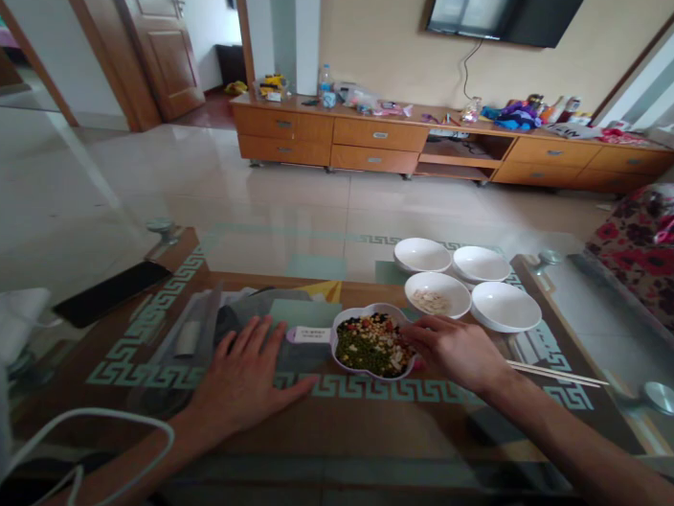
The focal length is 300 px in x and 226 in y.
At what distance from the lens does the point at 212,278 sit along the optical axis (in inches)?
41.96

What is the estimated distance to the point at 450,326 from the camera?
399mm

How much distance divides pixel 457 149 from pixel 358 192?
32.73 inches

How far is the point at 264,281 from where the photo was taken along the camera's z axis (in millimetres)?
998

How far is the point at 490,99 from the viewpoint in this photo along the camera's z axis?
5.791ft

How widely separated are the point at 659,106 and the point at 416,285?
266.3 cm

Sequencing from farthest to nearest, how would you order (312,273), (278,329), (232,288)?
(232,288) > (312,273) > (278,329)

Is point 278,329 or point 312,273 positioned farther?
point 312,273

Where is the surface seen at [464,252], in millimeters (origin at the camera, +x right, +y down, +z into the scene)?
(270, -1, 615)

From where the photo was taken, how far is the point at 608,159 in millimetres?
1627

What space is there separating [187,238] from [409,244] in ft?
1.90

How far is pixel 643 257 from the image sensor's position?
98.7cm

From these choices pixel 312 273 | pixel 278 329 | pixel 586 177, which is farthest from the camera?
pixel 586 177

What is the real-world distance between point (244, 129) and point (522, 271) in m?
1.58

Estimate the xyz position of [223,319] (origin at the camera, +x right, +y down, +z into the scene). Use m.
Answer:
(-0.263, 0.203, 0.758)

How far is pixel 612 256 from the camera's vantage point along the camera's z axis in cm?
112.4

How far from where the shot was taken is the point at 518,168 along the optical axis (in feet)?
5.53

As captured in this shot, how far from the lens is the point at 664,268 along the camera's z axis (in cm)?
91.0

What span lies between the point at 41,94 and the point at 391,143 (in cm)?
365.2

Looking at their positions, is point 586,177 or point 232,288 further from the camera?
point 586,177

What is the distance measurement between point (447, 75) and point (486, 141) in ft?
2.18

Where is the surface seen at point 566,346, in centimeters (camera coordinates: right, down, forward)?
(49.8, 26.7, 64.3)
